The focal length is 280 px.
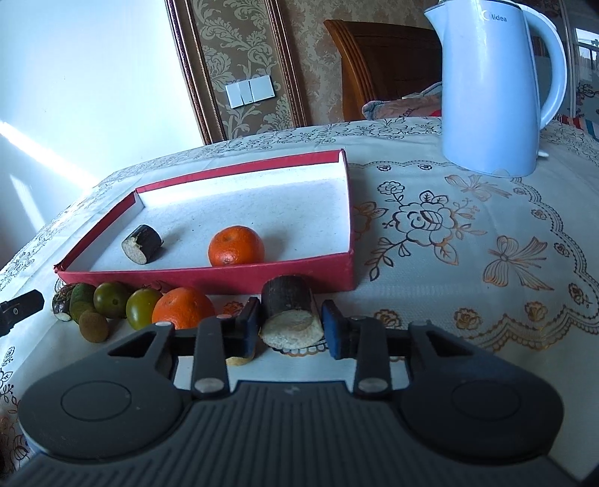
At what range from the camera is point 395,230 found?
22.6cm

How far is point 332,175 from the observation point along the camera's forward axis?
327 millimetres

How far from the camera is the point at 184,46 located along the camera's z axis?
72.1cm

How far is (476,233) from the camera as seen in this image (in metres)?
0.198

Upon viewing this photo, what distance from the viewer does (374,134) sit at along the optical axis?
0.466 m

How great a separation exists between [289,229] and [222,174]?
150 millimetres

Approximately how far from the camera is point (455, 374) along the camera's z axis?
0.054 m

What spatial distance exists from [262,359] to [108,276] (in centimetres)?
16.0

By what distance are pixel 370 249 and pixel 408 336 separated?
0.456 ft

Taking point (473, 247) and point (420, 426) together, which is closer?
point (420, 426)

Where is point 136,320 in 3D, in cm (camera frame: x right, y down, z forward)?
(-11.2, 6.0, 17.4)

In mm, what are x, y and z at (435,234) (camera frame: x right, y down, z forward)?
(121, -2, 211)

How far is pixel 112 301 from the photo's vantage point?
0.644ft

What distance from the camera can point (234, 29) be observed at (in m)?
0.776

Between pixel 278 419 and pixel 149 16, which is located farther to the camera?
pixel 149 16

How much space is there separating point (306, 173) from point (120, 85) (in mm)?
850

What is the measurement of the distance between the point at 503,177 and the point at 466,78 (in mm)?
129

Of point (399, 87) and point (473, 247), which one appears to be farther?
point (399, 87)

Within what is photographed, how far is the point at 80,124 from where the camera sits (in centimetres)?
71.2

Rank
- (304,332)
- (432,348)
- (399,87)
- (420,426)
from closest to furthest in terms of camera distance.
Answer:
(420,426) < (432,348) < (304,332) < (399,87)

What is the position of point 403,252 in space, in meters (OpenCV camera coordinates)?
(0.087, 0.012, 0.203)

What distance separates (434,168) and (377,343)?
30.2cm

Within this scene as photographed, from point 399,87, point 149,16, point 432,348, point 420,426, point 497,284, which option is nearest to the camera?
point 420,426
